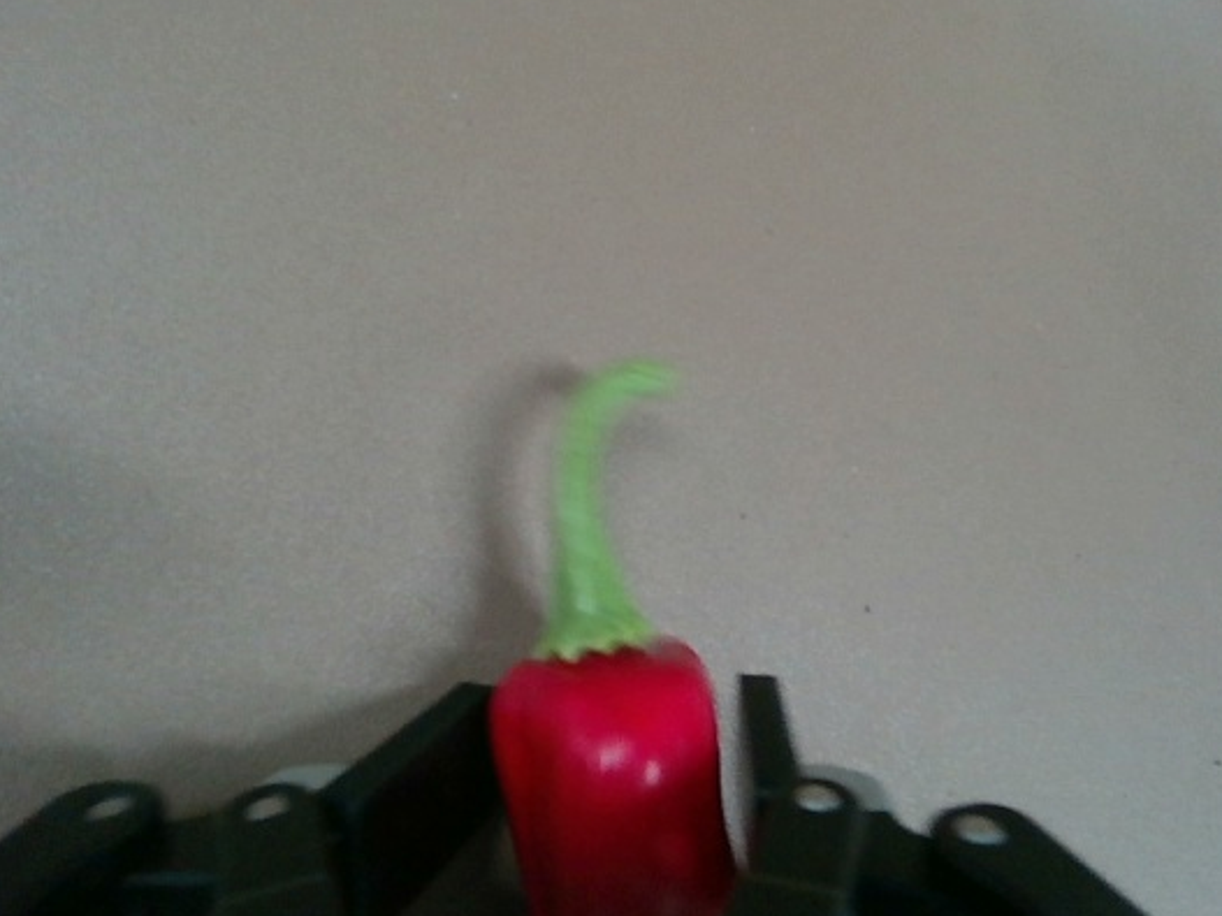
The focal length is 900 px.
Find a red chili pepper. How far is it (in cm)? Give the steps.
Location: (608, 798)
Opposite edges: (497, 687), (699, 658)
Size in pixels = sqrt((699 - 497)**2 + (687 - 658)**2) = 204 px
Physical size ~ 2.9 cm
Distance from the camera = focal length * physical size / size in pixels = 900 * 2.9 / 204 = 12.8 cm
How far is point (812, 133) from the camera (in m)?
0.20
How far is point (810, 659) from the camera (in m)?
0.18
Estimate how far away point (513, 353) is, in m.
0.16
